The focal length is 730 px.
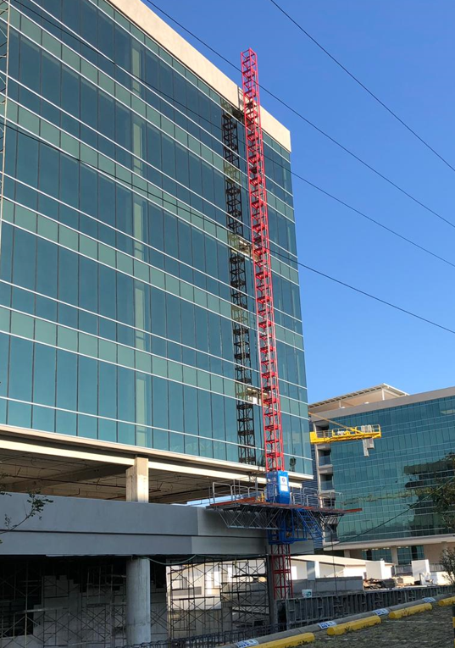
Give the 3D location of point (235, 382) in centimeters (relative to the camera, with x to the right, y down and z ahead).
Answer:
(46, 352, 4416)

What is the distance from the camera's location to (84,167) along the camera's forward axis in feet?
118

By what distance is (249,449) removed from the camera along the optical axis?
4403cm

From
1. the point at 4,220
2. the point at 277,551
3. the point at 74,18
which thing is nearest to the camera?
the point at 4,220

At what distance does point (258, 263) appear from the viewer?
4847cm

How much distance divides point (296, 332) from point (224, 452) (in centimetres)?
1267

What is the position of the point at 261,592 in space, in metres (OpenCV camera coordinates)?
(2.34, 18.56, 50.72)

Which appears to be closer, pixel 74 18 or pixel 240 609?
pixel 74 18

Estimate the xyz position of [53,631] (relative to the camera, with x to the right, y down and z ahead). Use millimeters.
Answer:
(-8836, 15647, 37344)

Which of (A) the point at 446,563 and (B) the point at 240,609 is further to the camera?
(B) the point at 240,609

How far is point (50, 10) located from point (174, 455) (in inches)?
902

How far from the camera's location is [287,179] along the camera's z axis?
181 ft

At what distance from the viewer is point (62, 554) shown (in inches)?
1236

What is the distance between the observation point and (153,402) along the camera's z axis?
3728cm

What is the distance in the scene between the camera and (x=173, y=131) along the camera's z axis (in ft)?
142

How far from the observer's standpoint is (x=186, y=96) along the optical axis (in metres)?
45.3

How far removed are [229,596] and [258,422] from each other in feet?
60.8

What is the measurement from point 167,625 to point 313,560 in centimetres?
3397

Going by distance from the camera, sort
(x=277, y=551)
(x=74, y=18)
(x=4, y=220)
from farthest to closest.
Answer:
(x=277, y=551), (x=74, y=18), (x=4, y=220)

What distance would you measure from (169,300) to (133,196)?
5880 millimetres

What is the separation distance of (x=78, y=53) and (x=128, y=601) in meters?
27.0

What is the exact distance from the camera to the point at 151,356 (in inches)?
1486

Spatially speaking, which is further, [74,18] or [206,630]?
[206,630]
